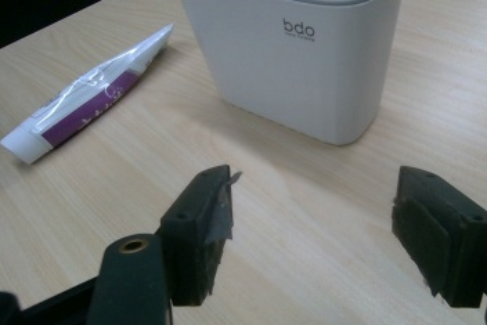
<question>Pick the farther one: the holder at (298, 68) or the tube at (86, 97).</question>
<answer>That's the tube.</answer>
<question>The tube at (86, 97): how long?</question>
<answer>Probably 18.7 centimetres.</answer>
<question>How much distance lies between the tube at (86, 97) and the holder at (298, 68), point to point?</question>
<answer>My estimate is 20.8 centimetres.</answer>
